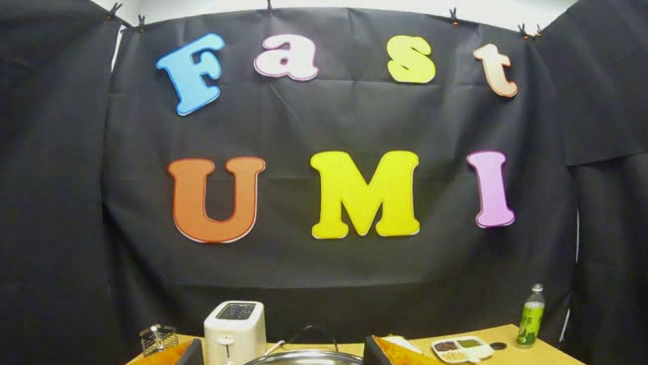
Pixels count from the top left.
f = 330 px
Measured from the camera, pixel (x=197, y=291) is 33.7 in away.
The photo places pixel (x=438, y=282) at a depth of 35.6 in.
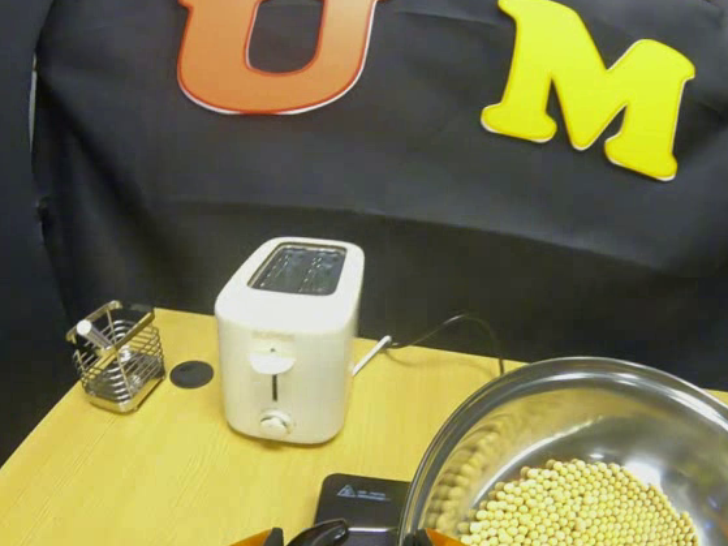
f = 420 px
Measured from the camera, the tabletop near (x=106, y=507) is 9.4 in away.
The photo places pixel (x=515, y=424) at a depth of 8.2 in.
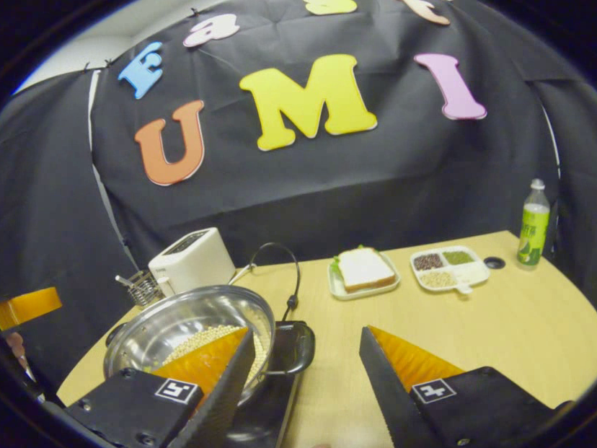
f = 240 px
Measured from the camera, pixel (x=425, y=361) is 3.3 in away.
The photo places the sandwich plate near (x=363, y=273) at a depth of 18.4 in.
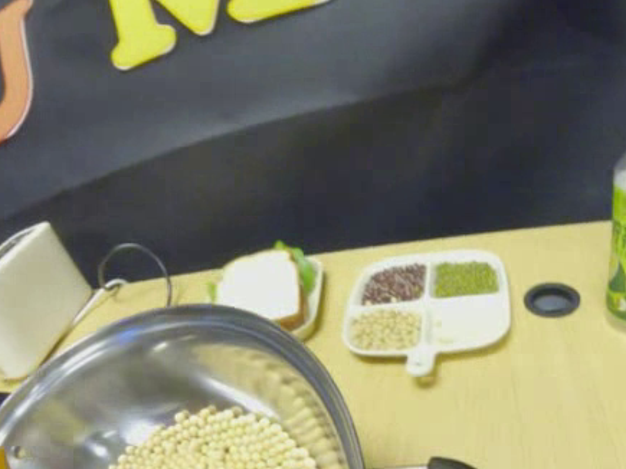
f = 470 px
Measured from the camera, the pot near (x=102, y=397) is 10.3 in away.
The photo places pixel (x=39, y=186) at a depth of 30.6 in.
